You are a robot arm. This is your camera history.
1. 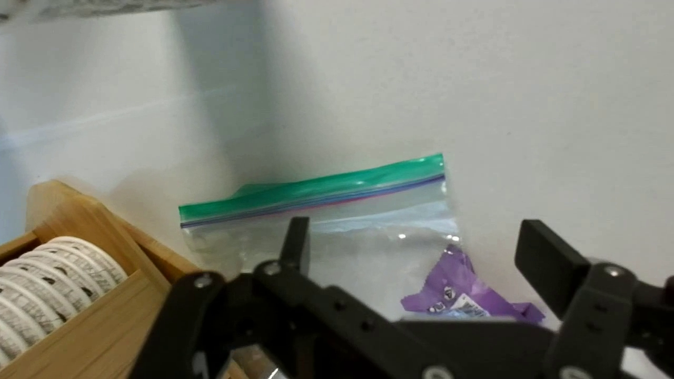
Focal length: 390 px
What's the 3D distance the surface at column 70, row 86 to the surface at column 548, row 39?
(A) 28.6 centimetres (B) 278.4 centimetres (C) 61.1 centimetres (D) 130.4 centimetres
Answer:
A
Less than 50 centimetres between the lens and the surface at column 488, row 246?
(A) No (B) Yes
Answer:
B
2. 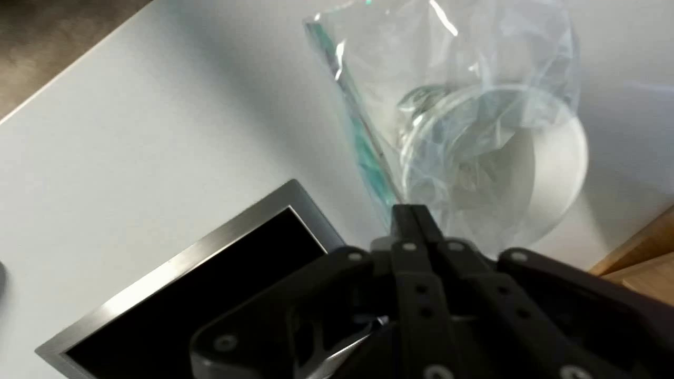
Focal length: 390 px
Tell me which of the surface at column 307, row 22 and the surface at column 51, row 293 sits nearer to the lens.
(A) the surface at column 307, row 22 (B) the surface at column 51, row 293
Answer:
A
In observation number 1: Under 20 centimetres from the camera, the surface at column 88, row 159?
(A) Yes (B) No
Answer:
B
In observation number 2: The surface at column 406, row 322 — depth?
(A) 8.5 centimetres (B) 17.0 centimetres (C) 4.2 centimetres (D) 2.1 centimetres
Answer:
A
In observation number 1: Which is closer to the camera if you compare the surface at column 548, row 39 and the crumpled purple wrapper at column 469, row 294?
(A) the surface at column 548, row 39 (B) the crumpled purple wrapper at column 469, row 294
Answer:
A
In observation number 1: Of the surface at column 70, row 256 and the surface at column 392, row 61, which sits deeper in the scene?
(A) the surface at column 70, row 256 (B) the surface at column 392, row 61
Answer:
A
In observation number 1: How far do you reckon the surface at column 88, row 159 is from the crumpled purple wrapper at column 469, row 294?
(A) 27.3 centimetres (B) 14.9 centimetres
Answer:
A
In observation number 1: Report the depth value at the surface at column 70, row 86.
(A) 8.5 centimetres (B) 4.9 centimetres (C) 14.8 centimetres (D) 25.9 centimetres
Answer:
D
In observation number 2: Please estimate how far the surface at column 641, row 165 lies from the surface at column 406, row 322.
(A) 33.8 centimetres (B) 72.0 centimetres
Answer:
A
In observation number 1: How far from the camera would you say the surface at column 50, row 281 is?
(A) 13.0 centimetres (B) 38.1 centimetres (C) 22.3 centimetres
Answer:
C
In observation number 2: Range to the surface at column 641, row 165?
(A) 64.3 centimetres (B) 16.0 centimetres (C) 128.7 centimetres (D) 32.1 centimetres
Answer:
D
